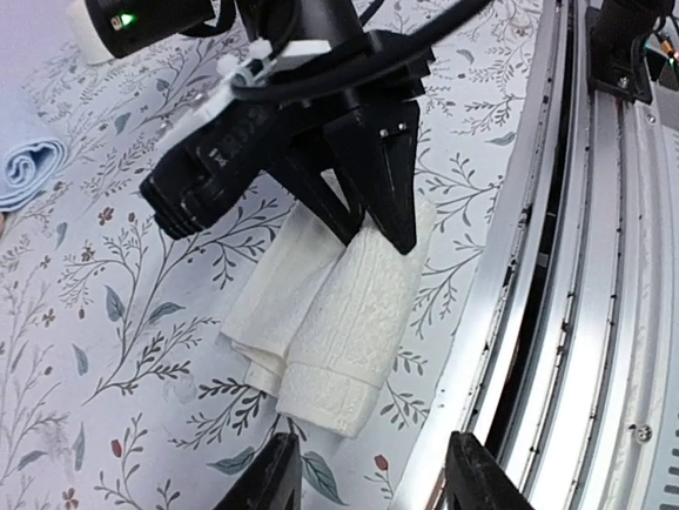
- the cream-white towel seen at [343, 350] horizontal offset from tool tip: left 1.3 centimetres
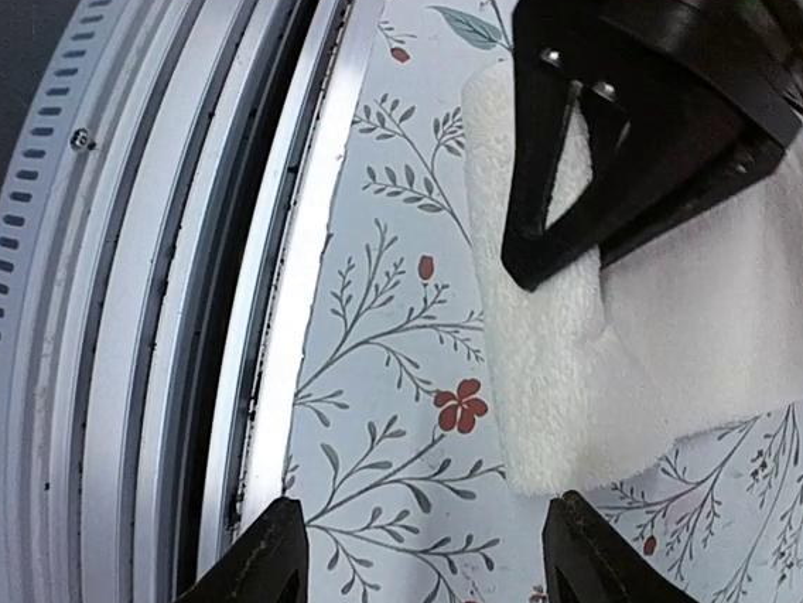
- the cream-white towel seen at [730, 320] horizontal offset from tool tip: right 11.4 centimetres
